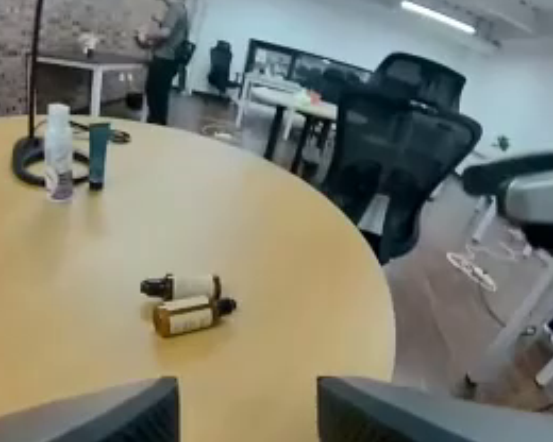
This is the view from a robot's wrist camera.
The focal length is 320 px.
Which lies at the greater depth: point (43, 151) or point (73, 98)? Point (73, 98)
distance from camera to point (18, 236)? 12.9 in
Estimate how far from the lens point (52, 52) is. 94.6 in
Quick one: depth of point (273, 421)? 9.4 in
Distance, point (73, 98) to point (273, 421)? 157.1 in
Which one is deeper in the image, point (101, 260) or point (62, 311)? Point (101, 260)
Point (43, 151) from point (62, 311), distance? 16.1 in
